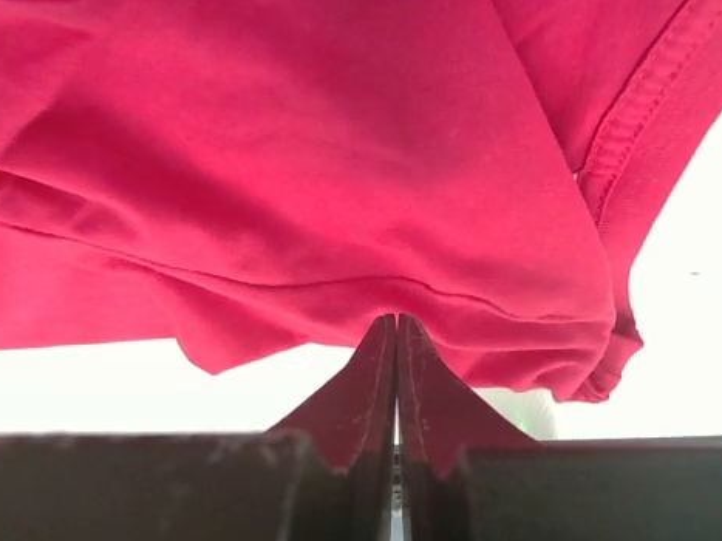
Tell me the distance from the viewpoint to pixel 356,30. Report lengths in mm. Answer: 126
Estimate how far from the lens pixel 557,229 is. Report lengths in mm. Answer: 168
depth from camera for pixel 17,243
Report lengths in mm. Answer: 186
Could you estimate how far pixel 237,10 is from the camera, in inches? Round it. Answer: 5
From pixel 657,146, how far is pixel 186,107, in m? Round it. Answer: 0.12
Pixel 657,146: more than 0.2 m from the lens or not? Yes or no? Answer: No
